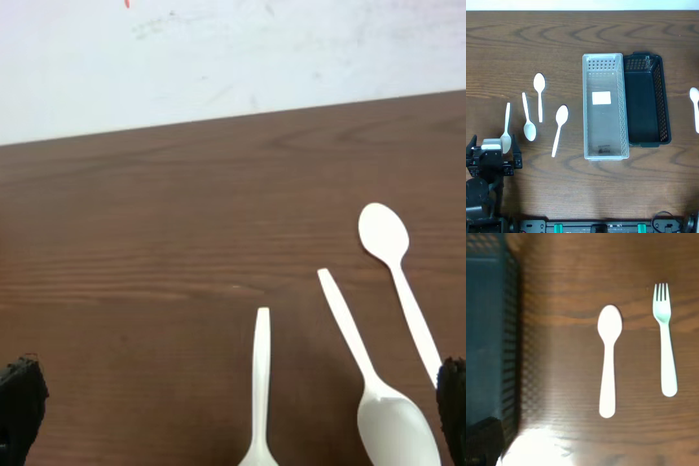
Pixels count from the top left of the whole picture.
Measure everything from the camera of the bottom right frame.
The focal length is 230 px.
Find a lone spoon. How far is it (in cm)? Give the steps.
Location: (608, 362)
Edges: (610, 305), (610, 417)
Apparent size = 417 - 305 = 112 px
Real size ≈ 16.1 cm
Depth = focal length * real size / apparent size = 230 * 16.1 / 112 = 33.1 cm
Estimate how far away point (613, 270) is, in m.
0.329
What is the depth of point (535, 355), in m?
0.326
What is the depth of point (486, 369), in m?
0.323
